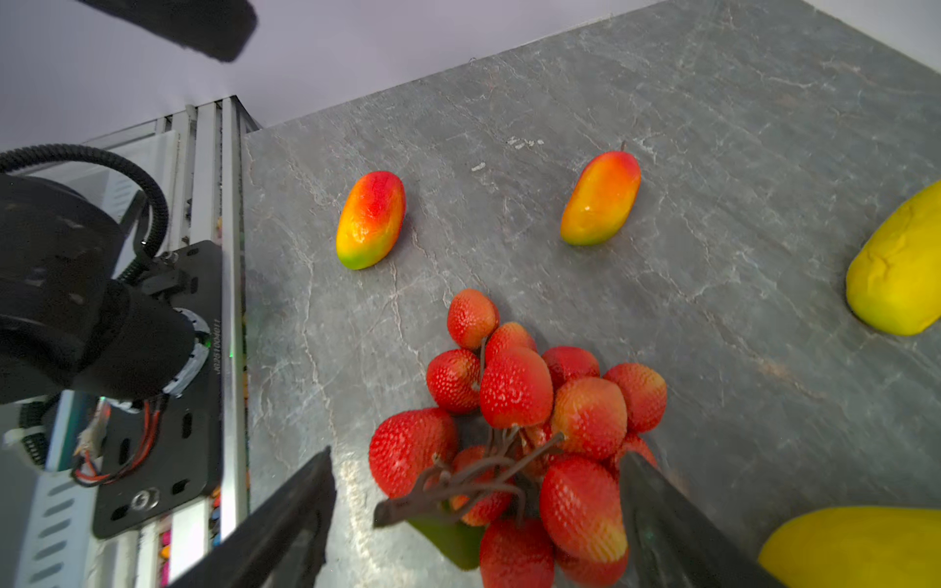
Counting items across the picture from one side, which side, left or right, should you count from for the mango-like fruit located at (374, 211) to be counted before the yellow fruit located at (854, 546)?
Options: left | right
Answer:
left
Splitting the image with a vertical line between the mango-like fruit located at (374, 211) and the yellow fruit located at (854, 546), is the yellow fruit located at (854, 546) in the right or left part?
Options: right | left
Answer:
right
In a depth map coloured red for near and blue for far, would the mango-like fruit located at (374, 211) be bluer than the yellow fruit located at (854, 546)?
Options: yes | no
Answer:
yes
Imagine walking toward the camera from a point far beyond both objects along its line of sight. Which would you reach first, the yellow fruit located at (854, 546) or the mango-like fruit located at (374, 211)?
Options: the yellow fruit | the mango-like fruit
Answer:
the mango-like fruit
